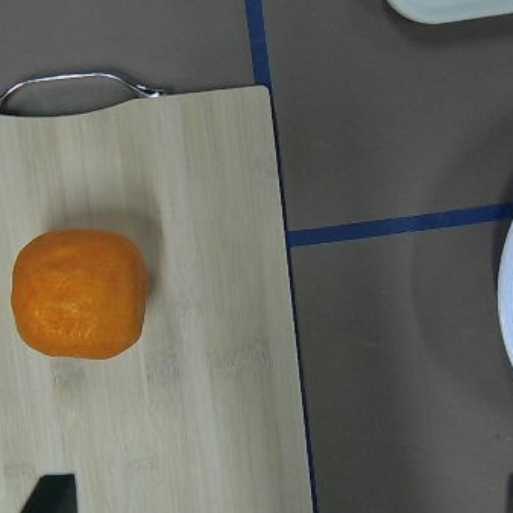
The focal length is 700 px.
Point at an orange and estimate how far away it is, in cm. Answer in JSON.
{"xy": [78, 280], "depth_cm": 35.9}
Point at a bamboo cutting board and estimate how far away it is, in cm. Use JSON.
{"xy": [178, 434], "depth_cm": 44.1}
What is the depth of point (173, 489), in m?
0.45
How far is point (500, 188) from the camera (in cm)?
44.0
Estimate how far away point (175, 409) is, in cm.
43.9
